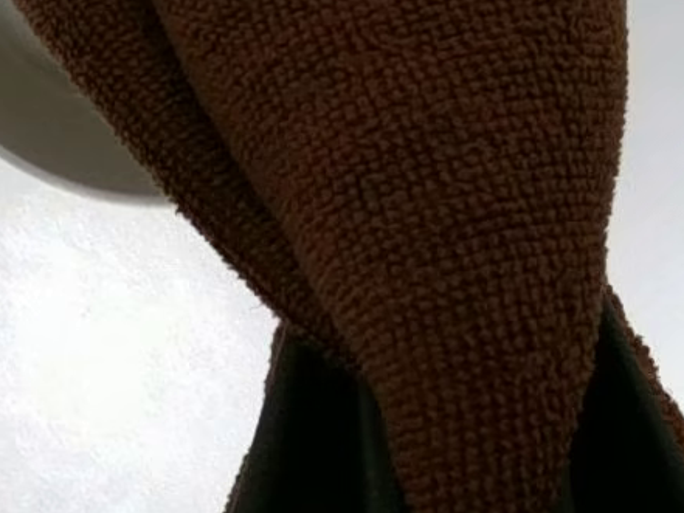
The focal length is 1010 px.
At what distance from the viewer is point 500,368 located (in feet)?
0.269

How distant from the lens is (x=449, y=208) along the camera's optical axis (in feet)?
0.269

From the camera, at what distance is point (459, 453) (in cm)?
8.2

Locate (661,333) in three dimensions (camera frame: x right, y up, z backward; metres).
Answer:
(0.111, -0.027, -0.348)

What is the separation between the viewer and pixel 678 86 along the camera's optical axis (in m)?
0.326

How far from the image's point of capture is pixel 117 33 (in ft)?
0.323

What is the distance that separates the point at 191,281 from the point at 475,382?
0.219 meters

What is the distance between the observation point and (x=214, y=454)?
1.013ft

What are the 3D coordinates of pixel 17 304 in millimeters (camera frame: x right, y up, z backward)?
(-90, -13, -279)

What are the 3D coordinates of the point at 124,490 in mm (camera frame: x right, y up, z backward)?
(-65, -71, -302)

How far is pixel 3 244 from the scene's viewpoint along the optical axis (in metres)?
0.274

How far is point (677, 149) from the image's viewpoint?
0.332m

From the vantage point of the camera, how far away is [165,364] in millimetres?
297
